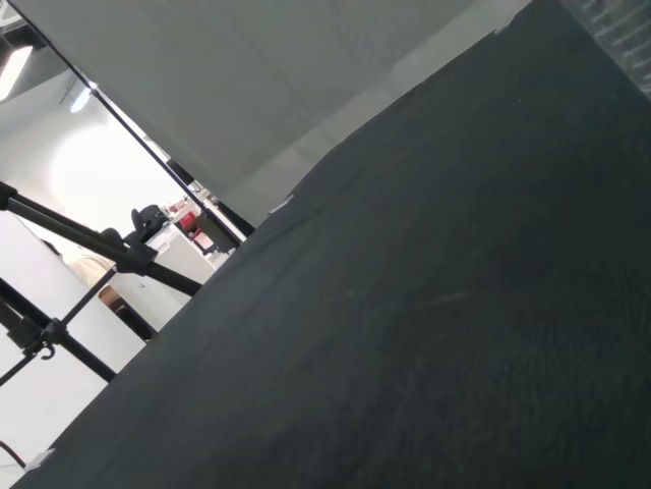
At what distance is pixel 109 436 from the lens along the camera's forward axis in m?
0.446

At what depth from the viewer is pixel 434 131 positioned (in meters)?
0.503

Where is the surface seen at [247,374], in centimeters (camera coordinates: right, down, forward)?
(-4.3, 6.9, 33.3)

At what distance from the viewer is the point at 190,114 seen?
208.5cm

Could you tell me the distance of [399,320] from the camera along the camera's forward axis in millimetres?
249

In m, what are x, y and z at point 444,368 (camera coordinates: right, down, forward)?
(0.036, 0.038, 0.195)

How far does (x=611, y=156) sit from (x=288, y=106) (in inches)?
69.10

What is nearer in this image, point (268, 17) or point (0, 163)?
point (268, 17)

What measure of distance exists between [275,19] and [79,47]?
75.0 centimetres

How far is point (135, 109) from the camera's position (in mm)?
2167

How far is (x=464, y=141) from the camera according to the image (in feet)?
1.348

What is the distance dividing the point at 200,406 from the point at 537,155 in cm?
22.1

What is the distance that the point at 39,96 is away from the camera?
26.226ft

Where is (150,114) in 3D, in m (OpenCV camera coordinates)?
(-0.613, -0.450, 2.149)

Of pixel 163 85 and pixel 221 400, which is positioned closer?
pixel 221 400

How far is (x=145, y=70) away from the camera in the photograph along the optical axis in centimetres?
205.0

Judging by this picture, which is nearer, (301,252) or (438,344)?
(438,344)

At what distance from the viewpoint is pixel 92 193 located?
26.216 ft

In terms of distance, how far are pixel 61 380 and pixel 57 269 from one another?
46.4 cm

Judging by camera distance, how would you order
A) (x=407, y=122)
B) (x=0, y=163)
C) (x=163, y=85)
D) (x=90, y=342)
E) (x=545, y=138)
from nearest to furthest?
(x=545, y=138) < (x=407, y=122) < (x=163, y=85) < (x=90, y=342) < (x=0, y=163)

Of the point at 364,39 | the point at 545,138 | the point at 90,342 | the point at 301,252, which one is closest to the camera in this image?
the point at 545,138

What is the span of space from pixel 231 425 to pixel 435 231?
0.133m

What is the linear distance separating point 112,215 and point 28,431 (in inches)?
249.02
